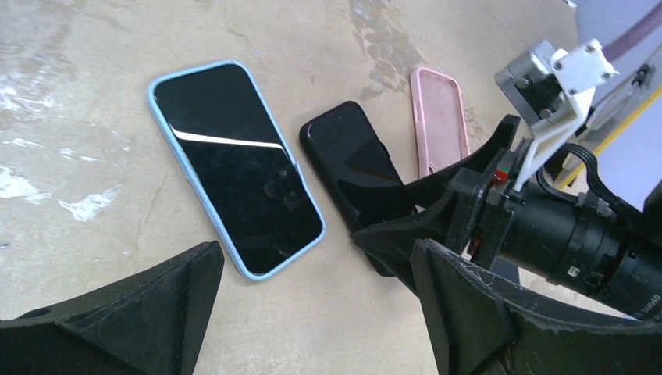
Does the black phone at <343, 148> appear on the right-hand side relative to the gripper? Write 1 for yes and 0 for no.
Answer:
1
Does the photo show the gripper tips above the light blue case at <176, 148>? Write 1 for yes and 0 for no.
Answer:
0.
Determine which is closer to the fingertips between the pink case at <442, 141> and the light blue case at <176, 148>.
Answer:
The light blue case.
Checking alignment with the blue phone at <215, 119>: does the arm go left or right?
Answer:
Left.
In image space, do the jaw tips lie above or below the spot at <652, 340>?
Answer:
Above.
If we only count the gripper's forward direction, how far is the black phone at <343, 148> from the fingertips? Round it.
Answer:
Approximately 0.14 m.
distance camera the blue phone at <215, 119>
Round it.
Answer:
Approximately 0.23 m.
